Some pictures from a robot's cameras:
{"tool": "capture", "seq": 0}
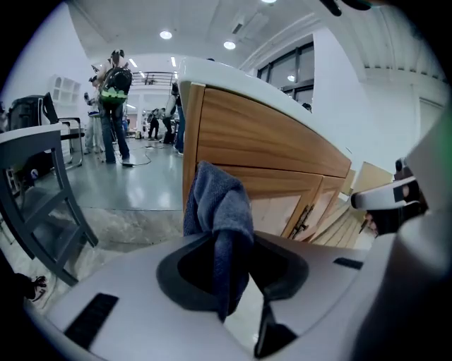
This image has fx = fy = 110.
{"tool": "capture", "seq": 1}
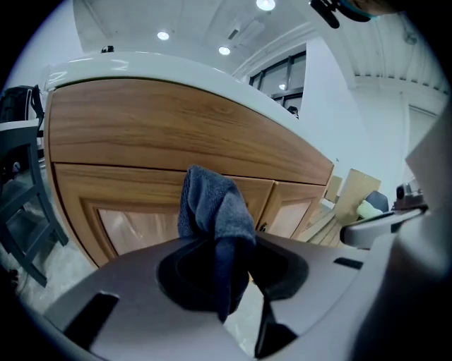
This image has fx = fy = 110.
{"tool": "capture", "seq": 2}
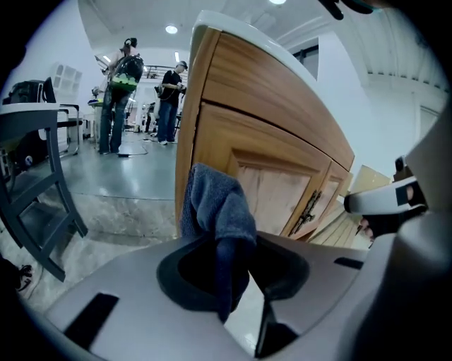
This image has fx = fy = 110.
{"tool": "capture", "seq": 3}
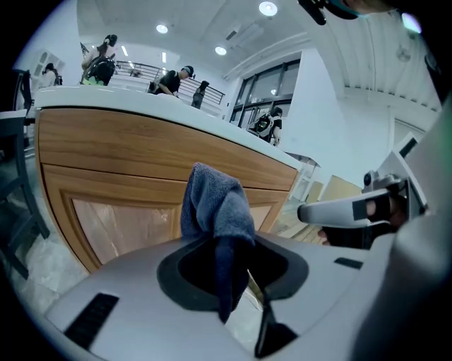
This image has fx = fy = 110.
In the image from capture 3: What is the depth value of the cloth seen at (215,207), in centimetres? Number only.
8.9
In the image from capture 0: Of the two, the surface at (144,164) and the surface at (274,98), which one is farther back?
surface at (144,164)
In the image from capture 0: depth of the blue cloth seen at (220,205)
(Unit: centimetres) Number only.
9.2
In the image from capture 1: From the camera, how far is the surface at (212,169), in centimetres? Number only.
10.3
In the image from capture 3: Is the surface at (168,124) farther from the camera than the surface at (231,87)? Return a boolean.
false
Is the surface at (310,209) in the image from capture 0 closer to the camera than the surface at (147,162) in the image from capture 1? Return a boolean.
false
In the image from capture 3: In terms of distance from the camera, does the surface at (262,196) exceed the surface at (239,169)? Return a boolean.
true
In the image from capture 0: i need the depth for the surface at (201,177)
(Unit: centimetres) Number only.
9.8
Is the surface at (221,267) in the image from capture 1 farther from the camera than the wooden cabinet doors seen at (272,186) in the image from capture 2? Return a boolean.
false
